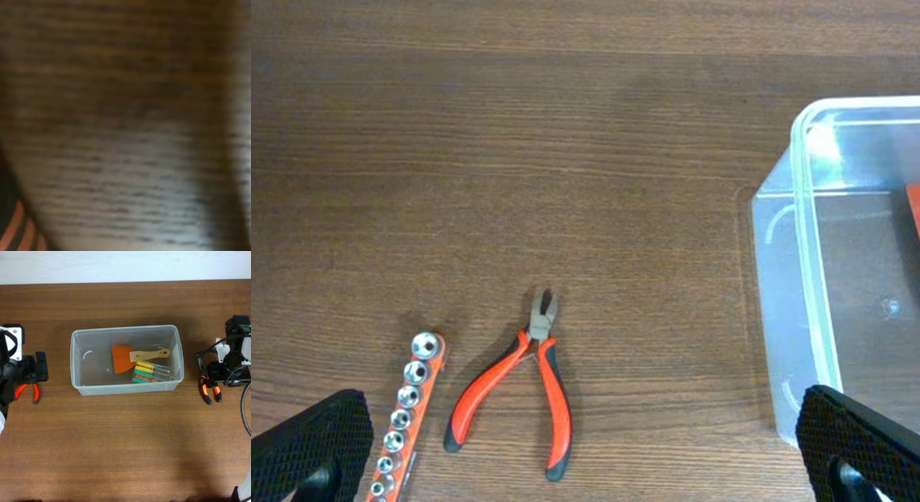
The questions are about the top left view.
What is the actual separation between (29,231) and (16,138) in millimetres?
20

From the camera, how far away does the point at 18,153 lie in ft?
0.268

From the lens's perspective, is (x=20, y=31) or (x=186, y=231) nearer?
(x=20, y=31)

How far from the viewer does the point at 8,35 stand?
0.070 metres

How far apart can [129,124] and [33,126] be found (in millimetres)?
19

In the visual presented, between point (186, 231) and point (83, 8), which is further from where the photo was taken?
point (186, 231)

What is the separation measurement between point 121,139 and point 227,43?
27 millimetres

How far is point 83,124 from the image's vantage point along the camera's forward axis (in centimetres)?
7.8

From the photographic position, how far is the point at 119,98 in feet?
0.248

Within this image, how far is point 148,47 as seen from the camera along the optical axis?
0.233ft

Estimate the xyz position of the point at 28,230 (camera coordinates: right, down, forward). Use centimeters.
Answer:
(-2.0, 2.2, 8.1)

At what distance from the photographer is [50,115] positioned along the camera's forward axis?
0.077 m

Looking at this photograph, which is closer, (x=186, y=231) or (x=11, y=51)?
(x=11, y=51)

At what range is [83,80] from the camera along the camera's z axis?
0.074m

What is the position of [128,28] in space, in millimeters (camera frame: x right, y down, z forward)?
(0, -17, 69)

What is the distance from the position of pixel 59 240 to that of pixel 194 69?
0.052 metres

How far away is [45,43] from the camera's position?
0.232 feet

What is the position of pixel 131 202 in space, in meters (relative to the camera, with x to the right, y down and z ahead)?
(0.001, 0.017, 0.087)

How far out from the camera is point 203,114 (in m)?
0.077
